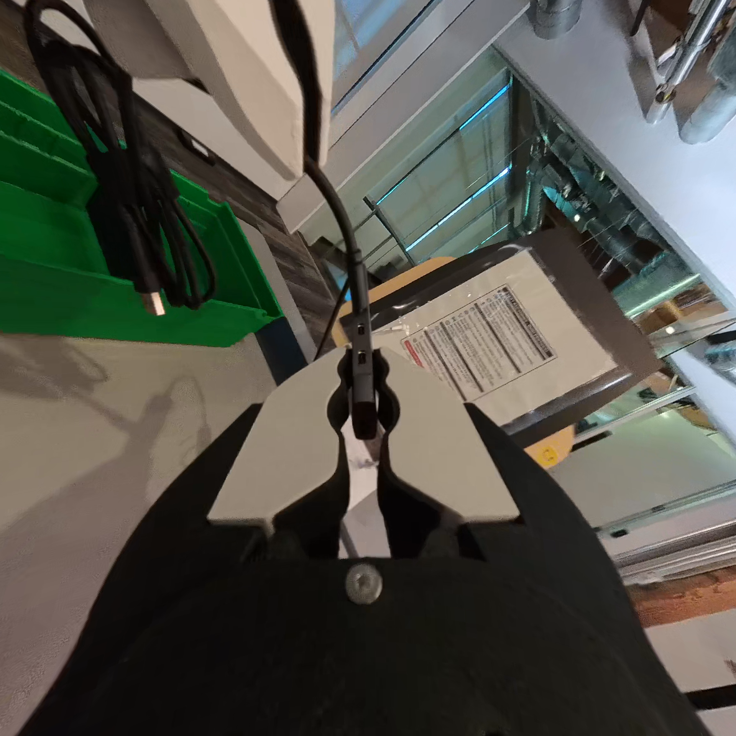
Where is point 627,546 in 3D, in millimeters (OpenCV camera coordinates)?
(2664, 1833, 3172)

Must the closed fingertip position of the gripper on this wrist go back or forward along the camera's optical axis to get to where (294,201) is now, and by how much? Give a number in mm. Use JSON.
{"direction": "forward", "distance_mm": 3140}

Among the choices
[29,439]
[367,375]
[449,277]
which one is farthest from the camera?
[449,277]

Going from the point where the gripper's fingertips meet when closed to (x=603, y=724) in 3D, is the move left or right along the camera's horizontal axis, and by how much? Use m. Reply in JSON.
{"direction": "right", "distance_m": 0.030}

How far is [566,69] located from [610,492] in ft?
13.316

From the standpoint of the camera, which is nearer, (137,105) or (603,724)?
(603,724)

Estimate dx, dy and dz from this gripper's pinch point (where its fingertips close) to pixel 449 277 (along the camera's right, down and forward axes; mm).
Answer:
(125, -131, 326)

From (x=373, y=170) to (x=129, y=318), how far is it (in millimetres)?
3605

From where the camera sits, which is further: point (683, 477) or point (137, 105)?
point (683, 477)

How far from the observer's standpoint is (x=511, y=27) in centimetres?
255.4

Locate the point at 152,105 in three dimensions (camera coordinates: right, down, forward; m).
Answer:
(-1.529, -1.864, 2.194)

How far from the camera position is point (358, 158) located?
299.4 cm

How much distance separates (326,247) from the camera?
13.670ft

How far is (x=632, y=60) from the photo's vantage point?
2215mm

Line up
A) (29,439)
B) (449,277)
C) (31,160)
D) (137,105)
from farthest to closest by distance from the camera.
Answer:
1. (137,105)
2. (449,277)
3. (31,160)
4. (29,439)

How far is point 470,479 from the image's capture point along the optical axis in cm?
7.2

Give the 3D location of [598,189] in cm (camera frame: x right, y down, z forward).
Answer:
(226.9, -176.3, 304.4)

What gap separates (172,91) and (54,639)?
3.122 metres

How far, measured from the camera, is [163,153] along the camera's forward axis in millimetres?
2069

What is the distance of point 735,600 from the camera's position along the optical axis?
1.904m

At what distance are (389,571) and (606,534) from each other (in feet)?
14.409

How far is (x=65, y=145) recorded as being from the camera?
1.028ft

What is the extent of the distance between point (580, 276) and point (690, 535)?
4.715m

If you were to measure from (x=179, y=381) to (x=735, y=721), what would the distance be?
19.962ft

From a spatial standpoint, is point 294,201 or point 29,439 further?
point 294,201

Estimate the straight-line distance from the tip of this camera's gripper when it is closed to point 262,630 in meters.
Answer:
0.111

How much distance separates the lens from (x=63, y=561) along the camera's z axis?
211mm
